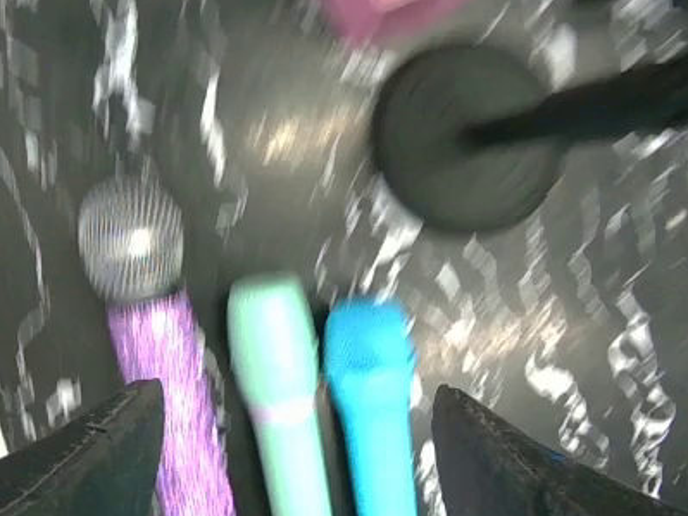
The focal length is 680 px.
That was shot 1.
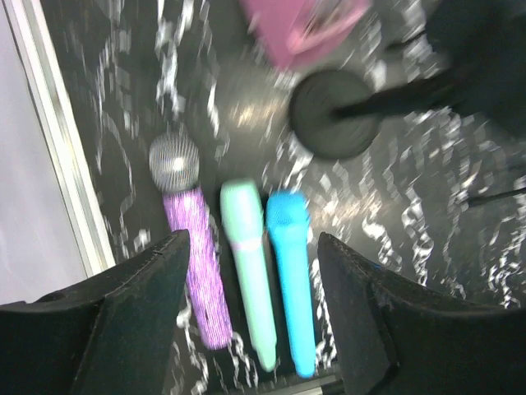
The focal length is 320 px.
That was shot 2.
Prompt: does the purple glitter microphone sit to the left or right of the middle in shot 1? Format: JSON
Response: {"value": "left"}

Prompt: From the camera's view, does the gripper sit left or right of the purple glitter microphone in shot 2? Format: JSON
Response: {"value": "right"}

